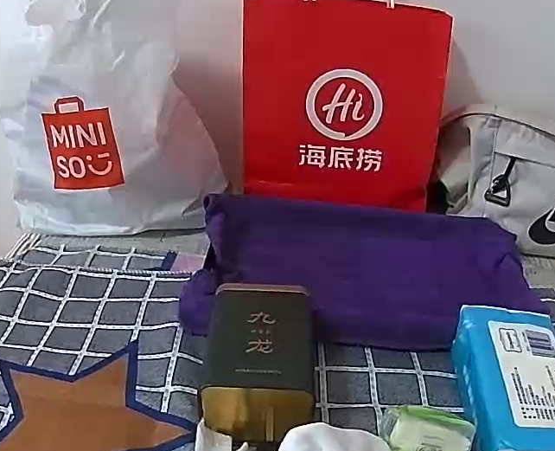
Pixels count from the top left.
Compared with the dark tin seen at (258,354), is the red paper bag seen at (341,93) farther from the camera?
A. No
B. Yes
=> B
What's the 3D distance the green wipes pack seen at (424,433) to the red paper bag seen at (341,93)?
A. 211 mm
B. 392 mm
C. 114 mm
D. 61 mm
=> B
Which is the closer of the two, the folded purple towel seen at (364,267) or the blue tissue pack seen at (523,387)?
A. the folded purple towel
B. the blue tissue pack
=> B
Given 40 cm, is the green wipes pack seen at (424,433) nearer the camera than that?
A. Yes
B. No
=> A
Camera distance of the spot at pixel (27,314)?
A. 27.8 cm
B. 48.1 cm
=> B
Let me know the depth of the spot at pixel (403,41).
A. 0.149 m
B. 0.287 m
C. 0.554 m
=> C
